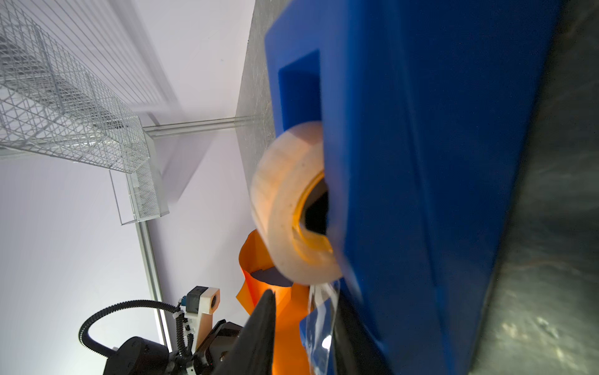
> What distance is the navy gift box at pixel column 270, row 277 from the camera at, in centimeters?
The depth is 30.1 centimeters.
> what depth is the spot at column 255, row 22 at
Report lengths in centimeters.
The spot at column 255, row 22 sits about 31.1 centimeters away.
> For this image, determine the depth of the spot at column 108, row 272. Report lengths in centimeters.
71.9 centimeters from the camera.
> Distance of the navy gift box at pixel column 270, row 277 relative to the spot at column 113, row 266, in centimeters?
I get 75.6 centimeters.
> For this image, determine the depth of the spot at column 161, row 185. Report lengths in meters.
I'd say 0.726 meters.
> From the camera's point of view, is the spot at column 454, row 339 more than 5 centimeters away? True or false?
true
